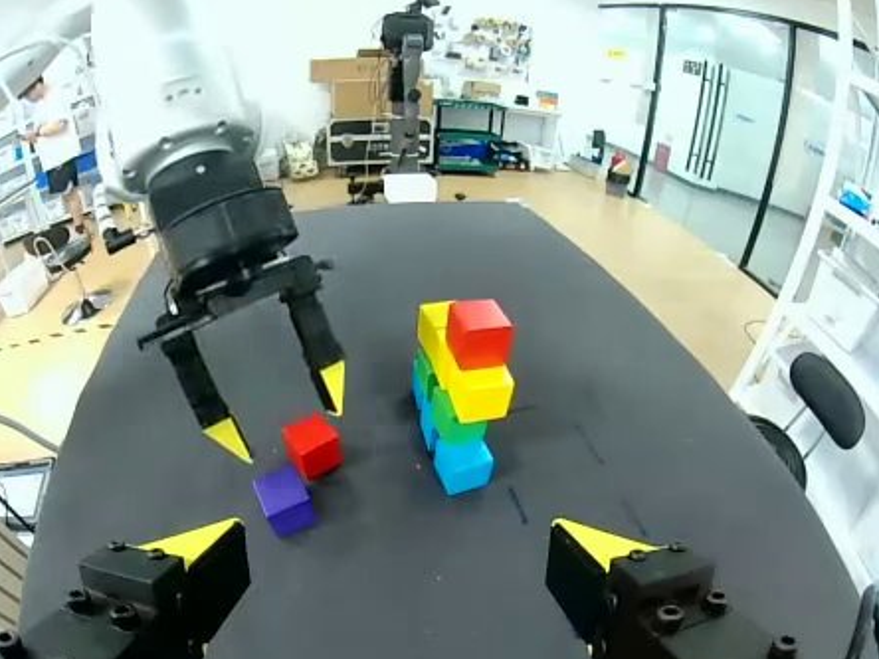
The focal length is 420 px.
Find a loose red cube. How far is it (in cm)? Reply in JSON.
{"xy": [313, 444], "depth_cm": 27.3}
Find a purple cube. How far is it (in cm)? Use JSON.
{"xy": [282, 499], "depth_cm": 24.0}
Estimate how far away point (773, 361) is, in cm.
112.2
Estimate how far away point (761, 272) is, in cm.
240.2
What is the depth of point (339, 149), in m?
3.14
